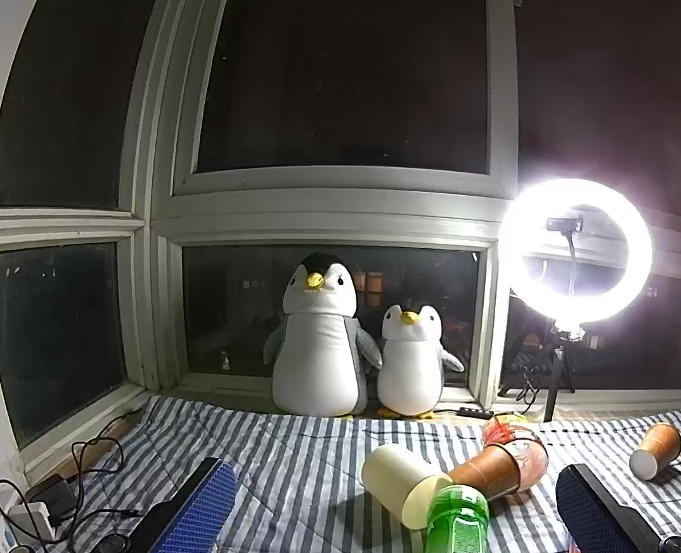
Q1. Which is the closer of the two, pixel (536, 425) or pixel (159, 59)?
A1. Pixel (536, 425)

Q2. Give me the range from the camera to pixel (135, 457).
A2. 49.9 cm

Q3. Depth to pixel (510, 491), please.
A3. 39.1 cm

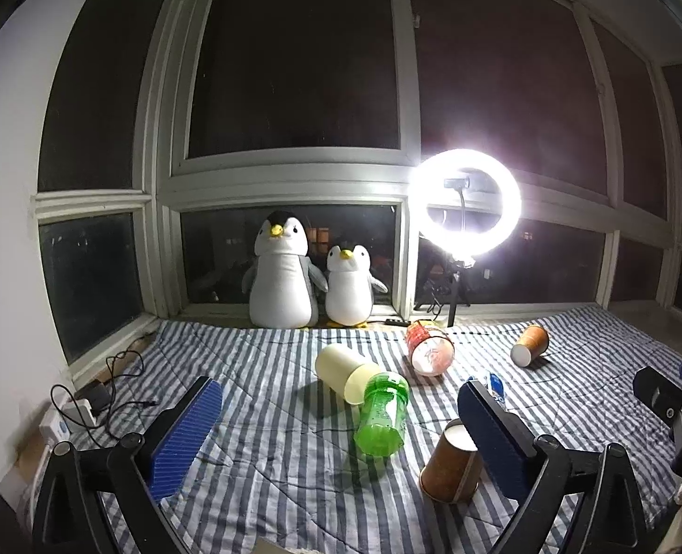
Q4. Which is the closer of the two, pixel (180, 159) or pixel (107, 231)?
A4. Pixel (107, 231)

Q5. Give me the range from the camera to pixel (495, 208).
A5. 72.1 cm

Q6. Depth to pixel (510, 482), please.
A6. 6.0 cm

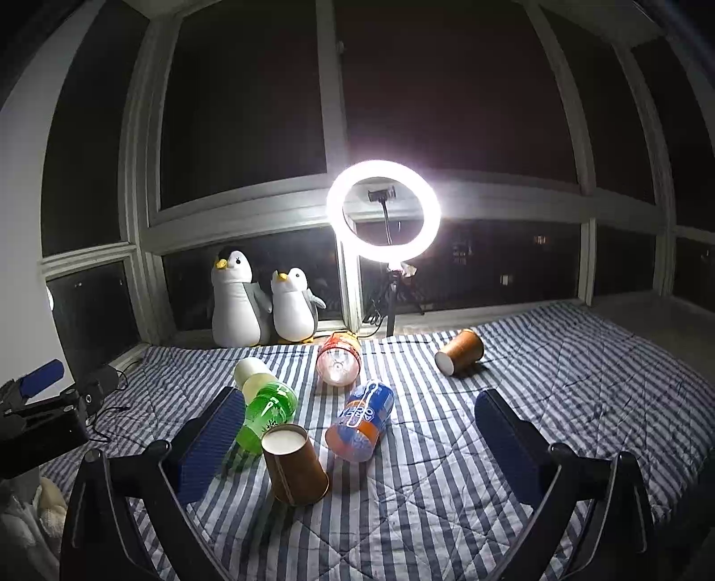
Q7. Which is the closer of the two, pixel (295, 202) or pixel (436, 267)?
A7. Pixel (295, 202)

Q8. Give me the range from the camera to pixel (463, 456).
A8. 31.7 cm

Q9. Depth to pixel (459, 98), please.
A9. 64.7 cm

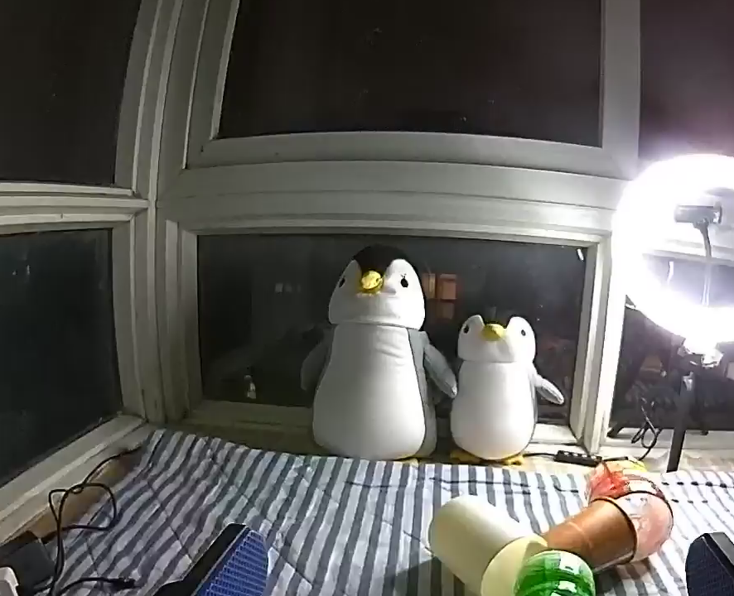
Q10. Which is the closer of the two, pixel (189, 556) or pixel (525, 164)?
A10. Pixel (189, 556)

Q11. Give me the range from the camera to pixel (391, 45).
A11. 73.3 cm

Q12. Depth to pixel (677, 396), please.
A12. 63.1 cm

